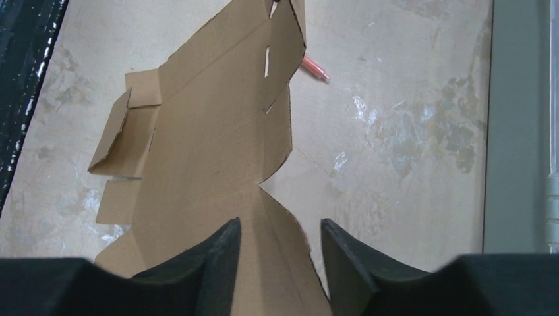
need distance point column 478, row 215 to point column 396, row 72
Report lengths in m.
approximately 0.206 metres

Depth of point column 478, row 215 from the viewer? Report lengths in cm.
approximately 35.0 centimetres

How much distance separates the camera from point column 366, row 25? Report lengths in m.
approximately 0.376 metres

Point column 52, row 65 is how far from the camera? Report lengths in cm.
approximately 33.0 centimetres

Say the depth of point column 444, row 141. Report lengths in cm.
approximately 36.1 centimetres

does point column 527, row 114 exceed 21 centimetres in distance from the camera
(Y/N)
Y

